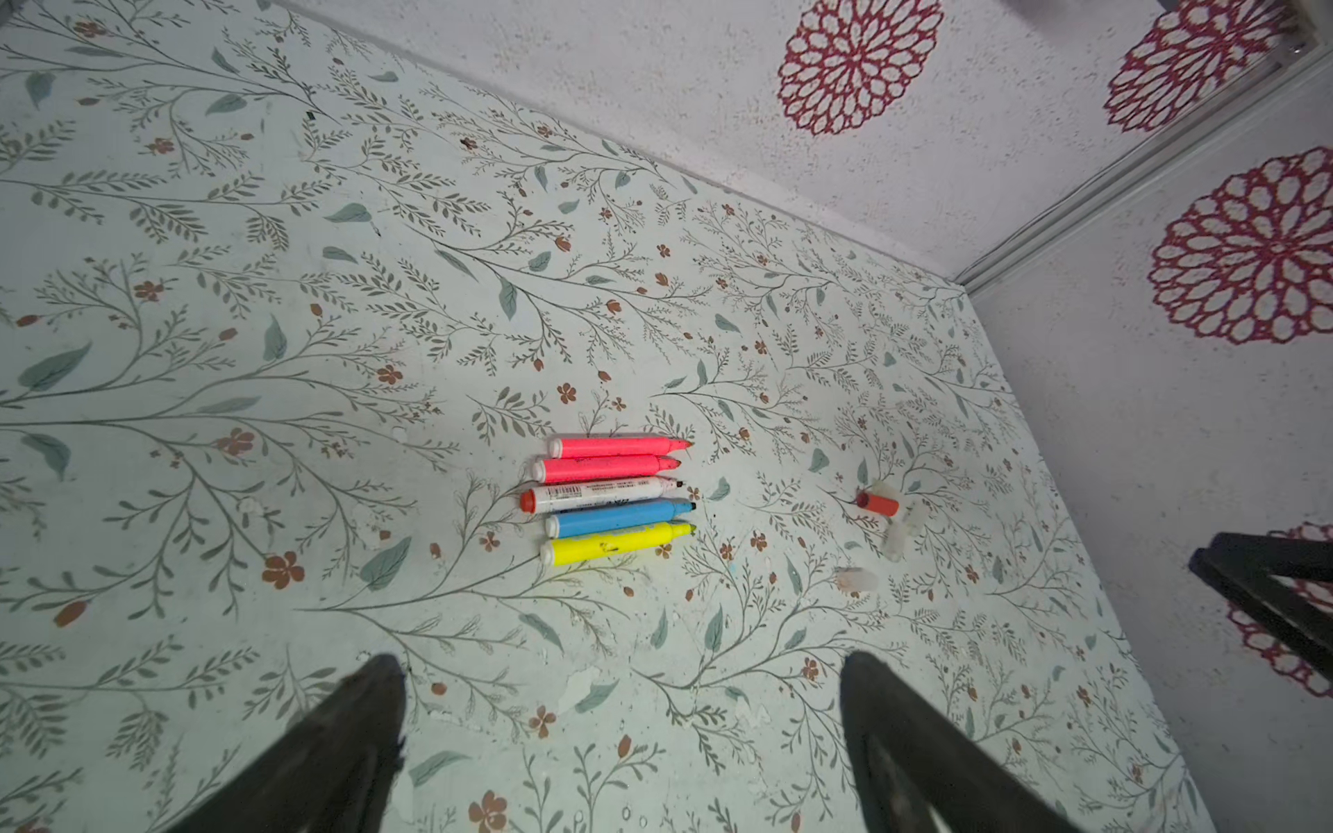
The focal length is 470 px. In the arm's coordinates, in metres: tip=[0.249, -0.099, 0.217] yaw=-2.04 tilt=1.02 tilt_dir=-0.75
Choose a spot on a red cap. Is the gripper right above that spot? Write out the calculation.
Red cap: pixel (877, 502)
Where the gripper would land: (468, 684)
Offset right in the picture ≈ 0.363 m
Offset up in the picture ≈ 0.142 m
Picture right, in the arm's axes = (cos(yaw), sin(yaw)) = (cos(-2.04), sin(-2.04)) = (-0.452, -0.892)
Picture up, in the arm's axes = (-sin(yaw), cos(yaw)) = (0.892, -0.452)
Move = offset right * picture right + offset up * picture up = 0.363 * (-0.452, -0.892) + 0.142 * (0.892, -0.452) = (-0.037, -0.388) m
New position = tip + move = (0.249, -0.099) + (-0.037, -0.388) = (0.212, -0.487) m
Distance to move = sqrt((-0.037)^2 + (-0.388)^2) = 0.390 m
Lined up (within 0.02 m)? 0.390 >= 0.02, so no
